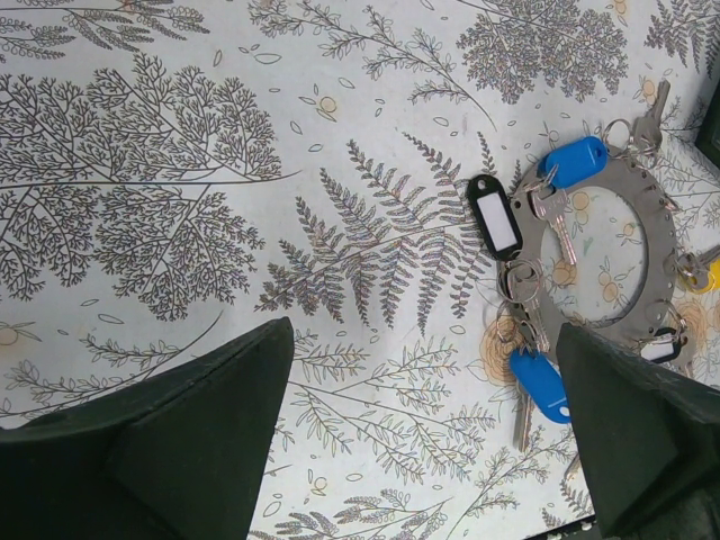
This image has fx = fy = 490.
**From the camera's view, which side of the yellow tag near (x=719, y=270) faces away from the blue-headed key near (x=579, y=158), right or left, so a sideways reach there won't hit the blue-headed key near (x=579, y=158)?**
Right.

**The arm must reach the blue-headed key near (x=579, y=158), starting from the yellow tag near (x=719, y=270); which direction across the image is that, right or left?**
Left.

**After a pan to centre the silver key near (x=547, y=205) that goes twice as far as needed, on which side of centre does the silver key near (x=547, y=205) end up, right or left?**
Left.

